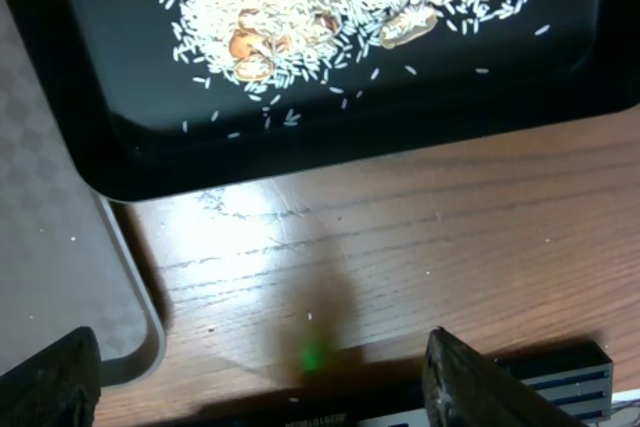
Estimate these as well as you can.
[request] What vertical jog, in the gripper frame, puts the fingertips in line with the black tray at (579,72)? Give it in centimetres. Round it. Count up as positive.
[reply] 4
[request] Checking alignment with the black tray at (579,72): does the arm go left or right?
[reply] right
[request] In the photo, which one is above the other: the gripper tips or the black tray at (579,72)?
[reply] the black tray at (579,72)
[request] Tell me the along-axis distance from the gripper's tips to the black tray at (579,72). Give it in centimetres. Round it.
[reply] 16
